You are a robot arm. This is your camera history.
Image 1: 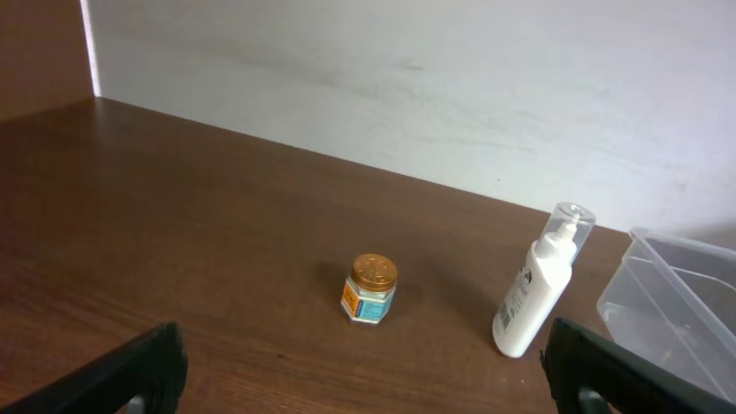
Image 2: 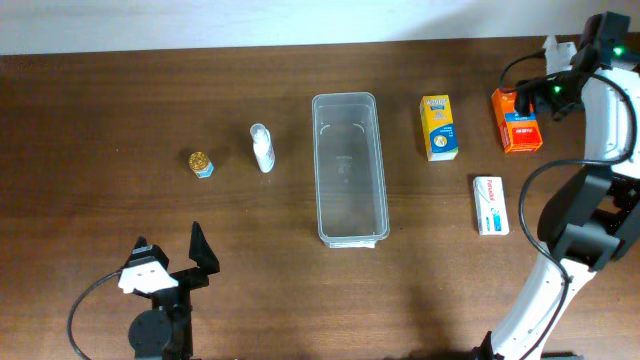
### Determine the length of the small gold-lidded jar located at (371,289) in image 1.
Approx. 6 cm.

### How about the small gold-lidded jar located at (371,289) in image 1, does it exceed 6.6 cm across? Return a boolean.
False

